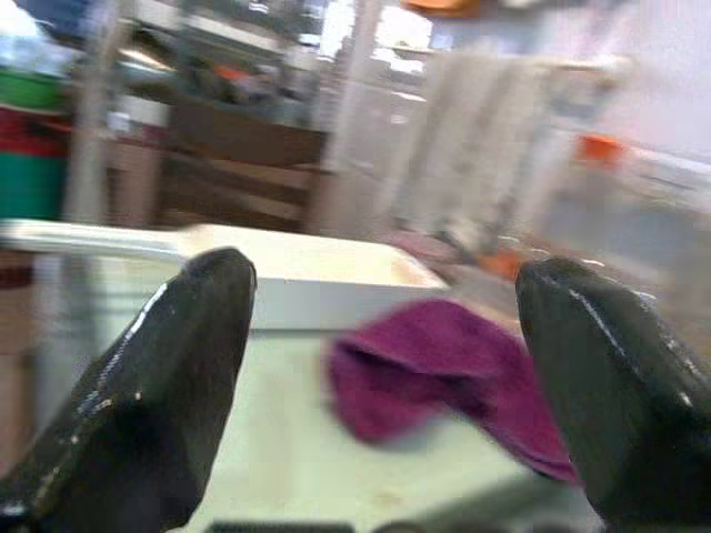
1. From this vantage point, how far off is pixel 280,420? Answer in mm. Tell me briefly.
The camera is 273 mm from pixel 280,420.
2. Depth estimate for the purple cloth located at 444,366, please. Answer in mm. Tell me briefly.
It's about 300 mm away.
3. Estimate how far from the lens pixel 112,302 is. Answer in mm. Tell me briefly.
340 mm, roughly.
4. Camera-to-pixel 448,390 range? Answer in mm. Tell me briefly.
It's roughly 308 mm from the lens.
